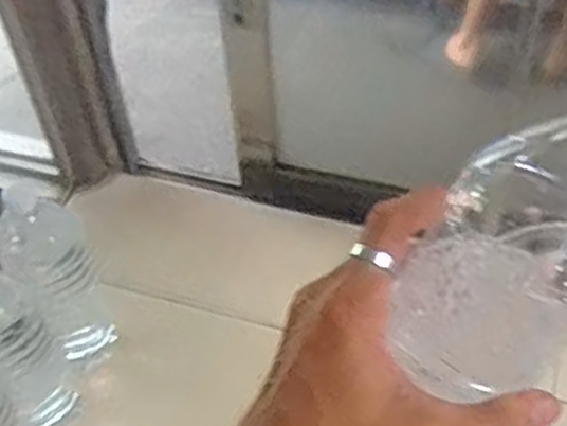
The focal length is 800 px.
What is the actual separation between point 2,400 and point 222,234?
32.3cm

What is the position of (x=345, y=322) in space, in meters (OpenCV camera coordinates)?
(0.026, 0.047, 0.345)

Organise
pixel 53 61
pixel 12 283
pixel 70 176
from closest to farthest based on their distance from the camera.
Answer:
pixel 12 283, pixel 53 61, pixel 70 176

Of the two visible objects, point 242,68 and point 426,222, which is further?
point 242,68

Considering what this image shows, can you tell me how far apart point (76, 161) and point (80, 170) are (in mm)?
14

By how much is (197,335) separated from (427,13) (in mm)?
1983

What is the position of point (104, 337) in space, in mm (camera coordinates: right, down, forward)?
(-186, 129, 830)

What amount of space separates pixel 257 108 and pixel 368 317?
59.8cm

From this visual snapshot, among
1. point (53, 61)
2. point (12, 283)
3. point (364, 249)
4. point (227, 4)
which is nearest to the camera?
point (364, 249)

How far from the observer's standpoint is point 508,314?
0.359 m

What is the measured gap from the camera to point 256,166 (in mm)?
994

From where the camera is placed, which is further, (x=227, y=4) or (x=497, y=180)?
(x=227, y=4)

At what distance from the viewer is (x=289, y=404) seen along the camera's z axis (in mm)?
343

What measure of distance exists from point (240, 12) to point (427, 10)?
1.923 meters

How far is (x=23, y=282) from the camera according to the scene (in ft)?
2.255

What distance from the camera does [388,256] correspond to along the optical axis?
1.143ft

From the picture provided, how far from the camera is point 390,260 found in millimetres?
348

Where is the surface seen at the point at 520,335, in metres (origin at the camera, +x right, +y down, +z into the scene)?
(0.104, 0.054, 0.357)

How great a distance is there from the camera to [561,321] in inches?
13.99

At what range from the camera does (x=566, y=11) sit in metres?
2.201

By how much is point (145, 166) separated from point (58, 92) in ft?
0.641

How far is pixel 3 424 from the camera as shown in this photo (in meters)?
0.762

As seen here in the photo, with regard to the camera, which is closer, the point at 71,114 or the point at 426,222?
the point at 426,222
